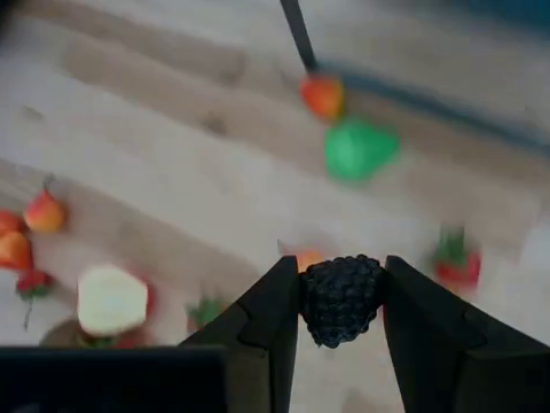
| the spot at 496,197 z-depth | 26.3 cm. |
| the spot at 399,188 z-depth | 28.4 cm. |
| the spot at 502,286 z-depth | 25.5 cm. |
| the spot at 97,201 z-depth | 35.8 cm. |
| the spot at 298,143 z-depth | 31.1 cm. |
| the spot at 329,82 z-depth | 28.8 cm. |
